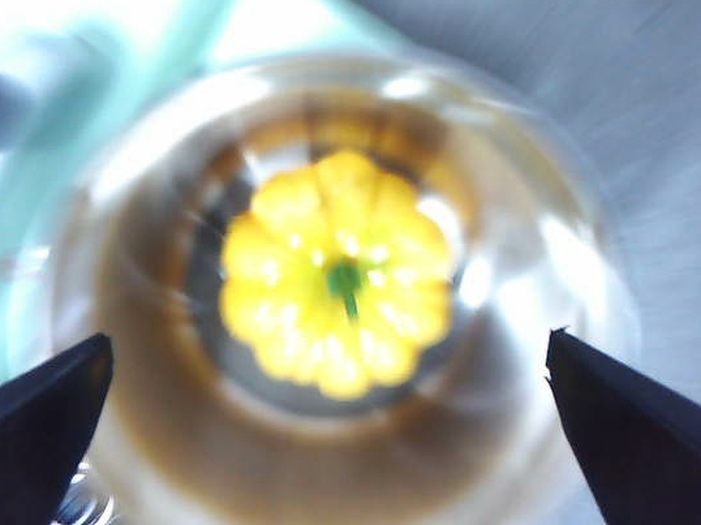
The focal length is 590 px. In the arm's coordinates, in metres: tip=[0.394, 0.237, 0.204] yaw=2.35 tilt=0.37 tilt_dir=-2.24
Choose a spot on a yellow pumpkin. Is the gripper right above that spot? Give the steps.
Yellow pumpkin: at (339, 278)
Spot straight below the gripper: (339, 300)
Gap right in the picture ≈ 0.000 m
Gap up in the picture ≈ 0.008 m
Picture right, in the arm's axes = (cos(yaw), sin(yaw)) = (cos(2.35), sin(2.35)) = (-0.703, 0.711)
Picture up, in the arm's axes = (-sin(yaw), cos(yaw)) = (-0.711, -0.703)
Move = gap right · picture right + gap up · picture up = 0.000 · (-0.703, 0.711) + 0.008 · (-0.711, -0.703) = (-0.006, -0.006) m
Target = tip + move = (0.394, 0.237) + (-0.006, -0.006) = (0.388, 0.231) m
Length of the move = √((-0.006)² + (-0.006)²) = 0.008 m
Lined up (within 0.02 m)? 0.008 < 0.02, so yes
